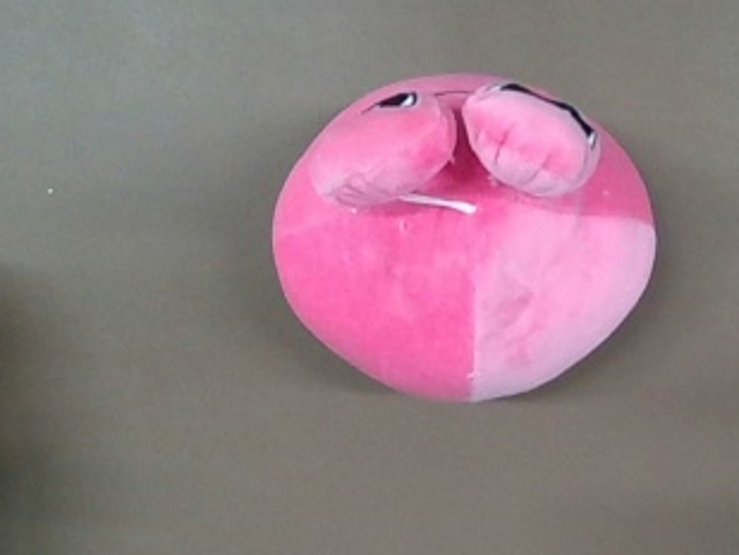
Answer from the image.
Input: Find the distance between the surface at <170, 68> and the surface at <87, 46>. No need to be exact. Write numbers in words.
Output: Forty-five millimetres
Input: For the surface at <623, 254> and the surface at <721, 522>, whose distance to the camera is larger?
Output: The surface at <721, 522>
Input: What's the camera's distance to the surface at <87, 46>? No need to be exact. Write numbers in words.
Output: Five hundred twenty-eight millimetres
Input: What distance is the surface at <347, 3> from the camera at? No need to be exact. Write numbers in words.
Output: Five hundred three millimetres
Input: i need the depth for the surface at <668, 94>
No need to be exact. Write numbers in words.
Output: Four hundred eighty-four millimetres
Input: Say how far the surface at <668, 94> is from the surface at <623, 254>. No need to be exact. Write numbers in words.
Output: One hundred thirteen millimetres
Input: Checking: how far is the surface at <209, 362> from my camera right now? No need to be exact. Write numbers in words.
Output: Five hundred forty-two millimetres
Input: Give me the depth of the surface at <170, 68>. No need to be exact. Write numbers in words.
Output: Five hundred twenty-three millimetres
